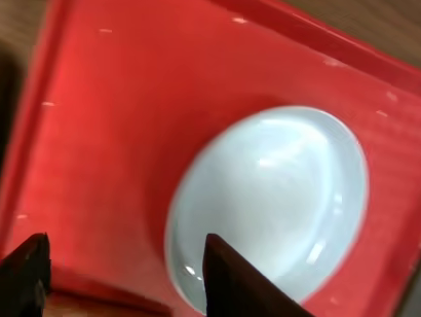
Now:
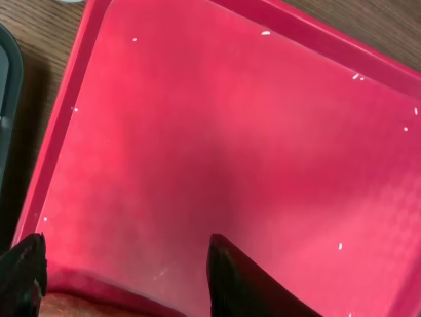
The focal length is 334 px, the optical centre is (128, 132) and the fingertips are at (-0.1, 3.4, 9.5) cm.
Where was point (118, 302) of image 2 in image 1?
[102, 297]
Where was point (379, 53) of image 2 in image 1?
[351, 37]
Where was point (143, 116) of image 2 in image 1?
[117, 110]
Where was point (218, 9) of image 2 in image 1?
out of view
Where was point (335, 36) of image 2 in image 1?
[309, 22]
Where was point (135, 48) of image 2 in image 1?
[105, 41]
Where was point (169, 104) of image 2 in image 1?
[144, 94]
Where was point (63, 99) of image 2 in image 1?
[33, 94]
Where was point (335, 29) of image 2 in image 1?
[306, 14]
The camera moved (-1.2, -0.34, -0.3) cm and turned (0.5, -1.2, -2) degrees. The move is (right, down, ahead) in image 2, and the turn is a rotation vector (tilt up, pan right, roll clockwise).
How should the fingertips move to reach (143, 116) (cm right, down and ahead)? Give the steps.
Same point in image 1: (117, 110)
Lens distortion: small
With the camera's turn undone = (117, 110) rotated by (-0.5, 1.2, 2) degrees = (125, 113)
Disparity in x = 125 − 143 = -18 px
Pixels from centre = 125 − 128 = -3 px
Depth = (focal length × move right − pixels from centre × move ahead) / disparity = (334 × (-1.2) − (-3) × (-0.3)) / (-18) = (-400.8 − 0.9) / (-18) = -401.7 / (-18) = 22.3 cm
Right of the camera = (x − centre x) × depth / focal length = (143 − 128) × 22.3 / 334 = 1.0 cm
Down from the camera = (y − centre y) × depth / focal length = (116 − 132) × 22.3 / 334 = -1.1 cm
From the fingertips = (right, down, depth) − fingertips = (1.0, -1.1, 22.3) − (-0.1, 3.4, 9.5) = (1.1, -4.5, 12.8) cm
Between the fingers? no
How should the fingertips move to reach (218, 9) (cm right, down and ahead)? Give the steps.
Same point in image 1: out of view, so can't triangulate
Depth by eye ≈ 22.4 cm
Right of the camera = (x − centre x) × depth / focal length = (218 − 128) × 22.4 / 334 = 6.0 cm
Down from the camera = (y − centre y) × depth / focal length = (9 − 132) × 22.4 / 334 = -8.2 cm
From the fingertips = (right, down, depth) − fingertips = (6.0, -8.2, 22.4) − (-0.1, 3.4, 9.5) = (6.1, -11.6, 12.9) cm
Between the fingers? no
